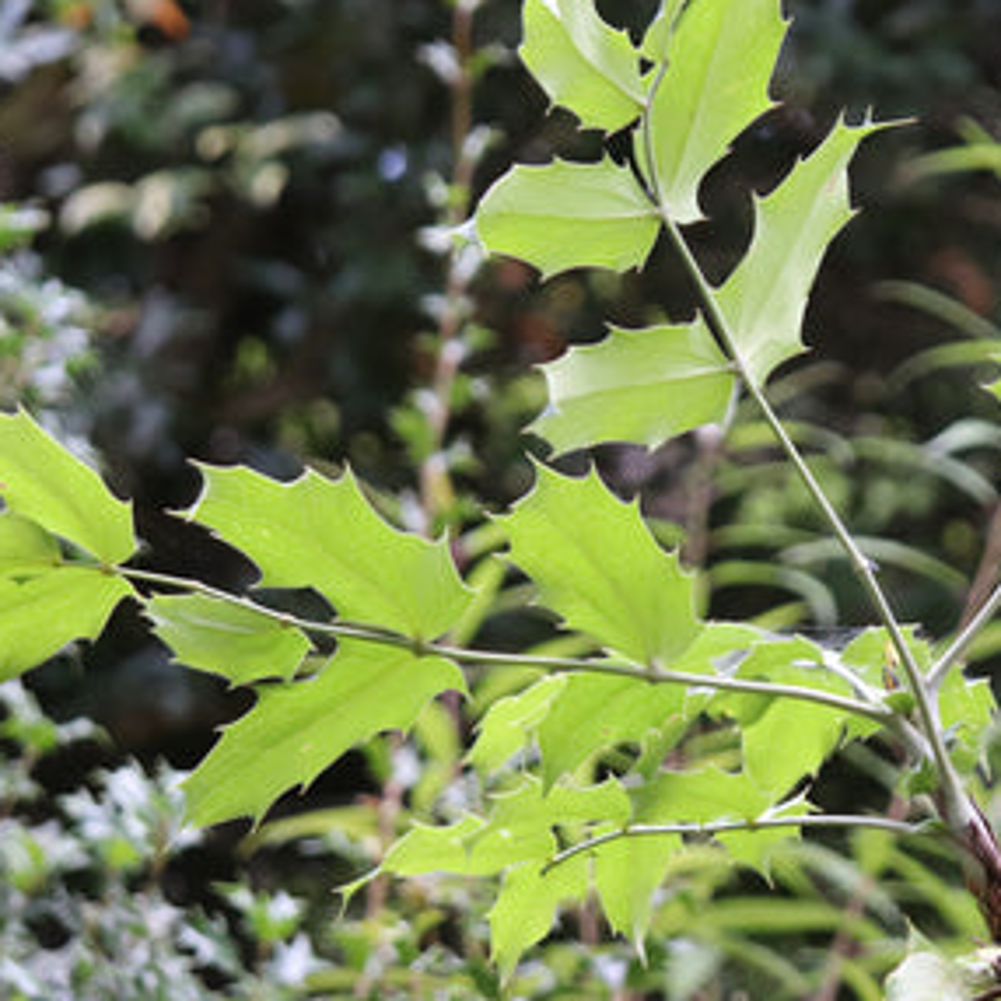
Taking depth into account, the thin twig at (x=523, y=659) and the branch at (x=855, y=554) are 99mm apart.
The camera's distance to the branch at (x=855, y=554) comes out to 743mm.
In the real world, the longest dimension of the branch at (x=855, y=554) is about 219mm.
The depth of the thin twig at (x=523, y=659) is 690mm.
The estimate for the length of the thin twig at (x=523, y=659) is 191mm.
